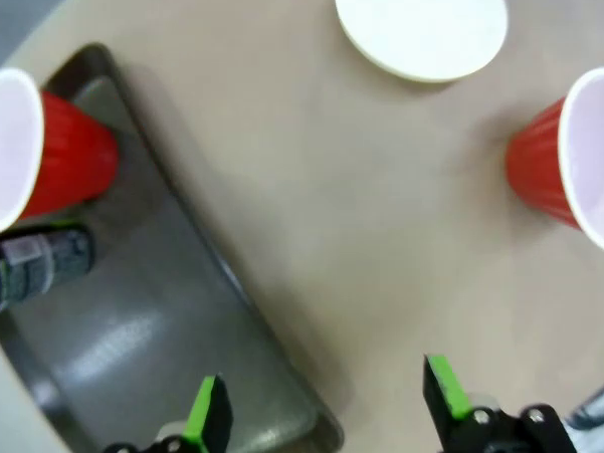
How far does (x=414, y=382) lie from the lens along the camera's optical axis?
270mm

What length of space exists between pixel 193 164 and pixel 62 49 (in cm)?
16.0

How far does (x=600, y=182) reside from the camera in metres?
0.154

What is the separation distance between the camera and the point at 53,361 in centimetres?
25.8

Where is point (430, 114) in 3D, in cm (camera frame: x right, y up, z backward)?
(9.4, 8.3, -24.8)

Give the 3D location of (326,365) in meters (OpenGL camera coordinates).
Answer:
(0.019, -0.106, -0.265)

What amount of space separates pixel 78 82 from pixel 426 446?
43.5 centimetres

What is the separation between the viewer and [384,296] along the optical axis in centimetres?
26.0

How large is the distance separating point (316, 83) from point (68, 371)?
1.032ft

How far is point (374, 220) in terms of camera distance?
0.253 m

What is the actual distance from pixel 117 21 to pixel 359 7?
0.614ft

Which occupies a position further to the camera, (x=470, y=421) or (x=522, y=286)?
(x=522, y=286)

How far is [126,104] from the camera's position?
0.234 m

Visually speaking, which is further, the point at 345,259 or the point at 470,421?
the point at 345,259

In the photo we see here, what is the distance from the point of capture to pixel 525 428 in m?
0.076

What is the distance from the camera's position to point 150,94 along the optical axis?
0.240 metres

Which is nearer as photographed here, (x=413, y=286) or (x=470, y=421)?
(x=470, y=421)

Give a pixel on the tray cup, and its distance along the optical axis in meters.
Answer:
[61,158], 0.177 meters
